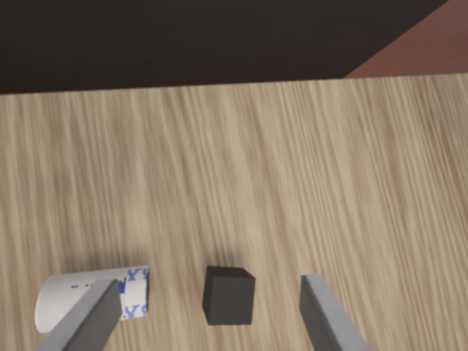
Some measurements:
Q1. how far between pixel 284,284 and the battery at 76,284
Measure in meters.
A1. 0.164 m

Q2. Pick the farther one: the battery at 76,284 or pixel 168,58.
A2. pixel 168,58

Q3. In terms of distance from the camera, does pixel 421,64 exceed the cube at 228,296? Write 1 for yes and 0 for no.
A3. 1

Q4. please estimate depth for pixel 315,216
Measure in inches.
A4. 9.1 in

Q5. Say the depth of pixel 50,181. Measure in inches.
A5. 6.8 in

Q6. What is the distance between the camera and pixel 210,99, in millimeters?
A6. 217 mm

